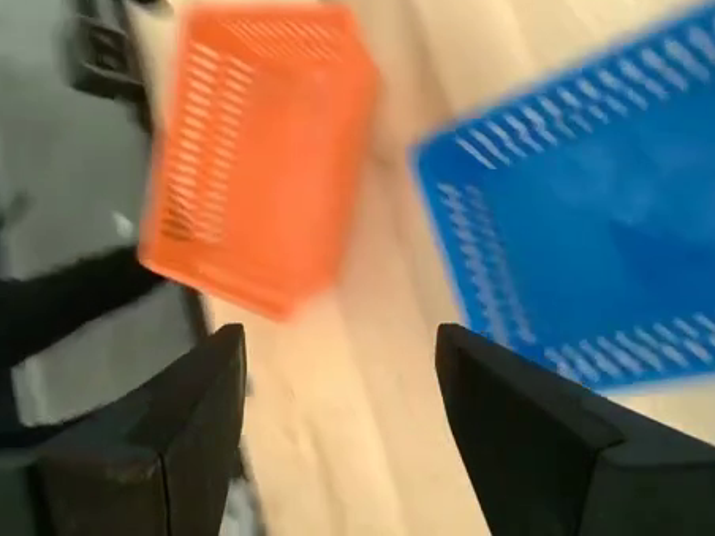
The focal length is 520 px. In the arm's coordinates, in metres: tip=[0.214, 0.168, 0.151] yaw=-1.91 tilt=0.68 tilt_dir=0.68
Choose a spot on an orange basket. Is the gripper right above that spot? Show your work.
Orange basket: at (257, 166)
Where the gripper would land: (507, 290)
Gap right in the picture: about -0.159 m
Gap up in the picture: about 0.070 m
Picture right, in the arm's axes = (cos(yaw), sin(yaw)) = (cos(-1.91), sin(-1.91)) = (-0.333, -0.943)
Picture up, in the arm's axes = (-sin(yaw), cos(yaw)) = (0.943, -0.333)
Move = gap right * picture right + gap up * picture up = -0.159 * (-0.333, -0.943) + 0.070 * (0.943, -0.333) = (0.119, 0.127) m
New position = tip + move = (0.214, 0.168) + (0.119, 0.127) = (0.333, 0.295) m
Distance to move = sqrt(0.119^2 + 0.127^2) = 0.174 m
Lined up (within 0.02 m)? 0.174 >= 0.02, so no
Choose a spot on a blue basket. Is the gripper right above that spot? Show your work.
Blue basket: at (617, 188)
Where the gripper would land: (507, 290)
Gap right in the picture: about 0.041 m
Gap up in the picture: about 0.044 m
Picture right, in the arm's axes = (cos(yaw), sin(yaw)) = (cos(-1.91), sin(-1.91)) = (-0.333, -0.943)
Picture up, in the arm's axes = (-sin(yaw), cos(yaw)) = (0.943, -0.333)
Move = gap right * picture right + gap up * picture up = 0.041 * (-0.333, -0.943) + 0.044 * (0.943, -0.333) = (0.028, -0.053) m
New position = tip + move = (0.214, 0.168) + (0.028, -0.053) = (0.242, 0.115) m
Distance to move = sqrt(0.028^2 + (-0.053)^2) = 0.060 m
Lined up (within 0.02 m)? 0.060 >= 0.02, so no
